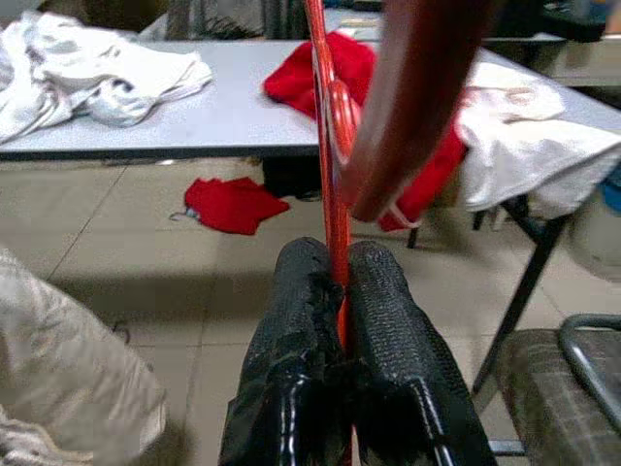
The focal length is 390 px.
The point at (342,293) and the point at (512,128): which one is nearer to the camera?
The point at (342,293).

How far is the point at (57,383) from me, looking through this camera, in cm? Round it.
44cm.

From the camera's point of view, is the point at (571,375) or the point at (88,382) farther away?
The point at (571,375).

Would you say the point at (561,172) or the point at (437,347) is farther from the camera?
The point at (561,172).

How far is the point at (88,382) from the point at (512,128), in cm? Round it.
63cm.

